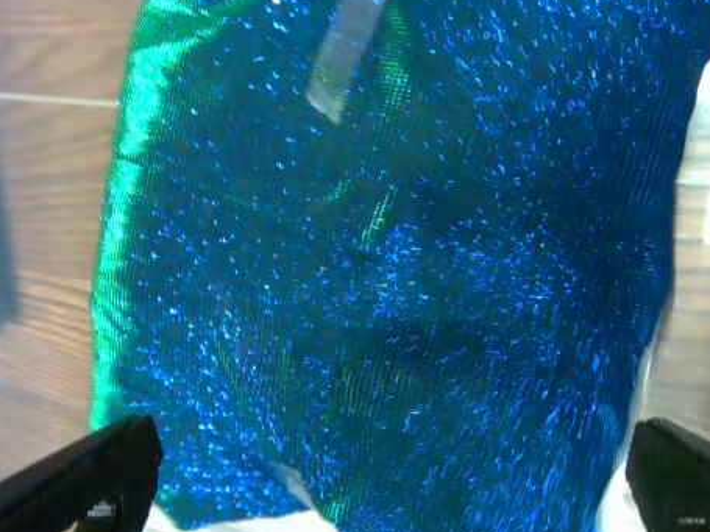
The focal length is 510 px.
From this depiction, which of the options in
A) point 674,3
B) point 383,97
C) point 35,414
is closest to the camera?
point 674,3

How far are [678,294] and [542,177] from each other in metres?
0.06

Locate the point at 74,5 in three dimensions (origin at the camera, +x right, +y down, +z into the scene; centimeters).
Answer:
(-13.5, -12.6, 25.1)

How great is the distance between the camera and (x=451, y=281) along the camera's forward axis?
0.18 metres

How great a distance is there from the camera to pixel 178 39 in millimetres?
207

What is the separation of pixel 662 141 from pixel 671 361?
0.247 ft

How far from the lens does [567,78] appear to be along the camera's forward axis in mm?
162

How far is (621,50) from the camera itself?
154 millimetres

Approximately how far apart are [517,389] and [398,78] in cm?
12.2

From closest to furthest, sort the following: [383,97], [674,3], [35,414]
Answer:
1. [674,3]
2. [383,97]
3. [35,414]

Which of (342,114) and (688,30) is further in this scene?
(342,114)

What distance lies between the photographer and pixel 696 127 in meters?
0.15

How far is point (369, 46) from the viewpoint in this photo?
0.618 feet

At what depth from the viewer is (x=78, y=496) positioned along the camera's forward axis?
0.08 meters

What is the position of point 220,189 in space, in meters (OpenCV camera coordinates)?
(-0.053, -0.030, 0.204)

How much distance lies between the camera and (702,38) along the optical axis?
14.9 centimetres

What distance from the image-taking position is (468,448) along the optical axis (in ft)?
0.61

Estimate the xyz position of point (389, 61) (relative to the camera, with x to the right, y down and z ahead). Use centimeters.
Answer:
(1.3, -7.6, 18.6)

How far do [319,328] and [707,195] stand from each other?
0.472ft

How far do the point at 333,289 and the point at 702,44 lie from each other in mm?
150

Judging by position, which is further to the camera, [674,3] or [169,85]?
[169,85]

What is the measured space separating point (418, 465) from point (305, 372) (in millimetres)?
56

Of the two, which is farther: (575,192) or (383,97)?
(383,97)
